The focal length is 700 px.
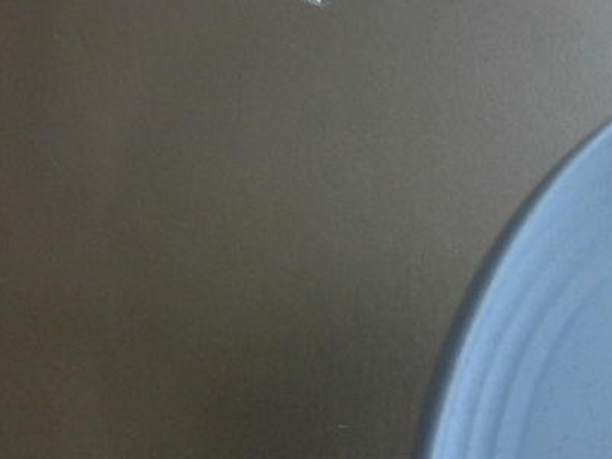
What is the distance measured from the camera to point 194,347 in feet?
0.72

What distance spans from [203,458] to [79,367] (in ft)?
0.15

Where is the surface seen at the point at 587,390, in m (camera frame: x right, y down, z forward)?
(0.072, 0.041, 0.180)

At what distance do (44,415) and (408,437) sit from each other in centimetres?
11.9

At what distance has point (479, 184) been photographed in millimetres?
257

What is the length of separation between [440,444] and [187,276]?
95mm

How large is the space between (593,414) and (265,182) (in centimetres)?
11.7

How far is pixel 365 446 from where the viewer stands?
0.24m

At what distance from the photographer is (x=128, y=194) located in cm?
21.2

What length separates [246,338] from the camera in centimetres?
22.7

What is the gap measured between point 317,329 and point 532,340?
8.2 cm

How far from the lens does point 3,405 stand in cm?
20.2

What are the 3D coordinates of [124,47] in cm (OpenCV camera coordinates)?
(-5.4, -5.4, 21.0)

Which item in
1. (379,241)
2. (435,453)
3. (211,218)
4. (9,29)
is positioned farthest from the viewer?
(379,241)

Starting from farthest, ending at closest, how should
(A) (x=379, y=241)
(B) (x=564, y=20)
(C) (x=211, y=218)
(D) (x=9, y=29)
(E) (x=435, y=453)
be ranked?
(B) (x=564, y=20) > (A) (x=379, y=241) > (C) (x=211, y=218) > (D) (x=9, y=29) > (E) (x=435, y=453)

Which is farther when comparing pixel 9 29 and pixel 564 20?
pixel 564 20

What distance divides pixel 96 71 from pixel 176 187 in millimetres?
41

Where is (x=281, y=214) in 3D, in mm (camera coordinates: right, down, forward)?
(-8, -5, 230)

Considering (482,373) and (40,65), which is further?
(40,65)

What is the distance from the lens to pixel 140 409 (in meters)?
0.21

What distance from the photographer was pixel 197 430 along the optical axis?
222mm

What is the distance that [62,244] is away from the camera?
0.21 m

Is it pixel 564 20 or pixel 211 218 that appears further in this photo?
pixel 564 20
